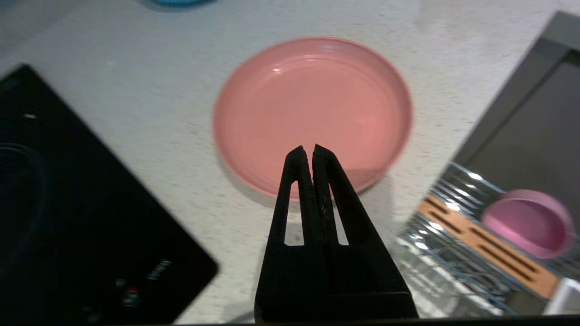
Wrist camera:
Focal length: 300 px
Checking: how far is the surface at (x=142, y=74) from my camera right now? Use cm. Return JSON.
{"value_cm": 37.6}

Checking: how far is the surface at (x=239, y=118) from my camera right now? Use cm. Return JSON.
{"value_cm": 30.9}

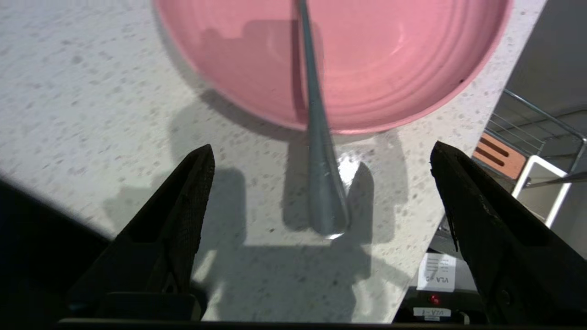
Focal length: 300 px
Checking: how far is the surface at (x=330, y=161) from my camera right now? Use cm. Return JSON.
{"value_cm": 17.2}

Checking: how far is the surface at (x=29, y=25) from my camera right now? Use cm. Return JSON.
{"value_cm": 16.5}

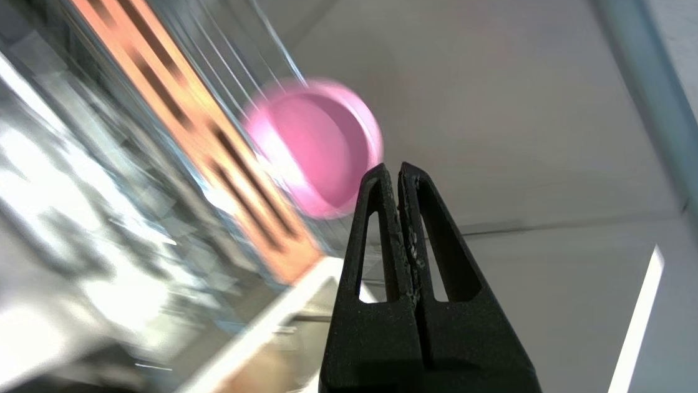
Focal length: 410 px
Checking: how far is the surface at (x=615, y=4) from my camera right now? Use cm. Return JSON.
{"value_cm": 24.2}

Checking: how far is the surface at (x=678, y=8) from my camera right now? Use cm. Return JSON.
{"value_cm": 22.3}

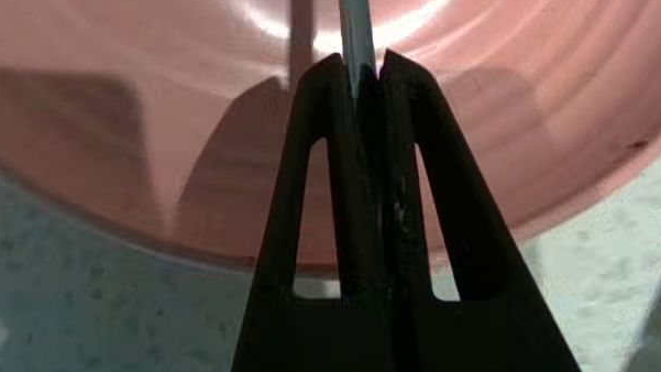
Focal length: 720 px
Checking: how far is the surface at (x=516, y=149) from my camera right now? Use cm. Return JSON.
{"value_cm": 14.5}

Checking: how far is the surface at (x=587, y=340) from my camera right now? Use cm. Return JSON.
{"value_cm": 16.4}

